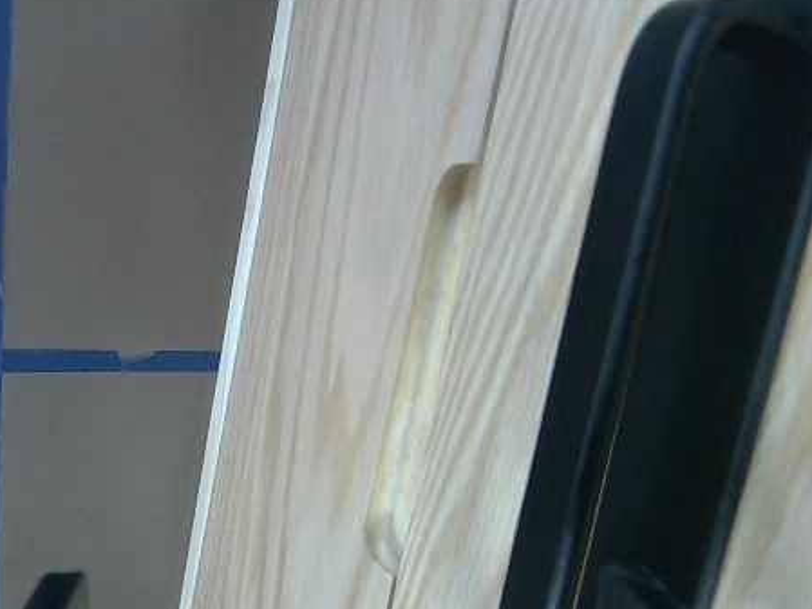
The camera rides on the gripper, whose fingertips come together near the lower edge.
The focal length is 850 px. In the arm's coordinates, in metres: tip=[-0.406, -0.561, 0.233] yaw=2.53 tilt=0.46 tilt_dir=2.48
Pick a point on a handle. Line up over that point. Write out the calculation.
Handle: at (726, 111)
Going straight down, the gripper lands at: (77, 372)
Offset right in the picture ≈ 0.071 m
Offset up in the picture ≈ 0.087 m
Picture right, in the arm's axes = (cos(yaw), sin(yaw)) = (cos(2.53), sin(2.53)) = (-0.819, 0.574)
Picture up, in the arm's axes = (-sin(yaw), cos(yaw)) = (-0.574, -0.819)
Move = offset right × picture right + offset up × picture up = 0.071 × (-0.819, 0.574) + 0.087 × (-0.574, -0.819) = (-0.108, -0.030) m
New position = tip + move = (-0.406, -0.561) + (-0.108, -0.030) = (-0.514, -0.591) m
Length of the move = √((-0.108)² + (-0.030)²) = 0.112 m
Already lined up (within 0.02 m)? 0.112 ≥ 0.02, so no
